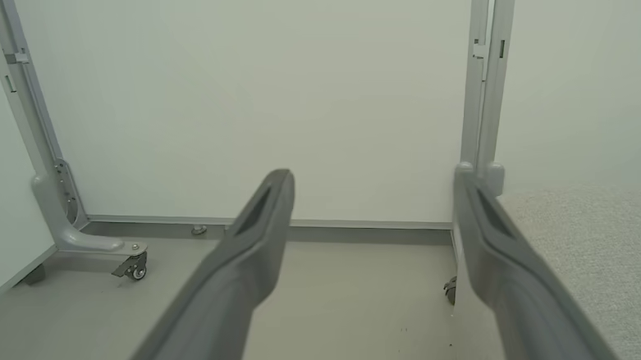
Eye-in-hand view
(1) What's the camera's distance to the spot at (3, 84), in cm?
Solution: 82.5 cm
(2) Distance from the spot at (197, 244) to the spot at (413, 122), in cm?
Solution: 63.8 cm
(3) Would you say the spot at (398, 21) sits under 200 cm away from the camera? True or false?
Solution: true
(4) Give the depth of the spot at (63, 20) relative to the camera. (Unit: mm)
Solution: 871 mm
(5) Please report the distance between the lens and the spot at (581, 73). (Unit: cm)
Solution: 72.9 cm
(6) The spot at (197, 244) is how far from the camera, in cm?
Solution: 108.9 cm
